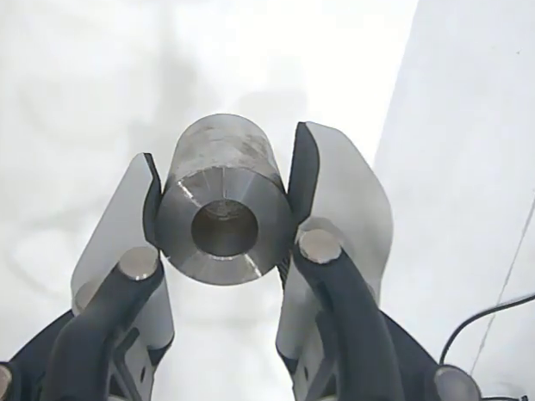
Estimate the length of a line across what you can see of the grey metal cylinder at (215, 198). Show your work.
Real size ≈ 3.1 cm
Edge pixels: (164, 184), (293, 219)
Apparent size = sqrt((293 - 164)^2 + (219 - 184)^2) = 134 px
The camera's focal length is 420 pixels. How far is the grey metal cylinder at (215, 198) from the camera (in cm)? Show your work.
Distance = focal length * real size / apparent size = 420 * 3.1 / 134 = 9.7 cm
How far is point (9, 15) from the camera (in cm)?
19.4
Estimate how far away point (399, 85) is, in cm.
70.2
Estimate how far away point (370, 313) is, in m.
0.072
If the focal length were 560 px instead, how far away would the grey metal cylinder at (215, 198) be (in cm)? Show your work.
Distance = focal length * real size / apparent size = 560 * 3.1 / 134 = 13.0 cm
